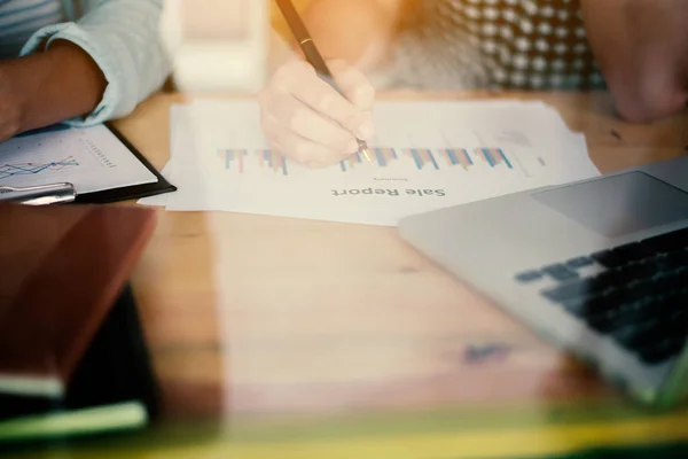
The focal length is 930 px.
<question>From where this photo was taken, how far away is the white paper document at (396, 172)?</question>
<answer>Depth: 66.8 cm.</answer>
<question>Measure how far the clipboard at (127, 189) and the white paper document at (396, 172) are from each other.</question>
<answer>approx 18.9 cm</answer>
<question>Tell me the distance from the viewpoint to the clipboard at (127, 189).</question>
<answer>Approximately 61.9 cm.</answer>
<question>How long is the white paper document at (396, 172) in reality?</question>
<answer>About 30.8 cm, I think.</answer>
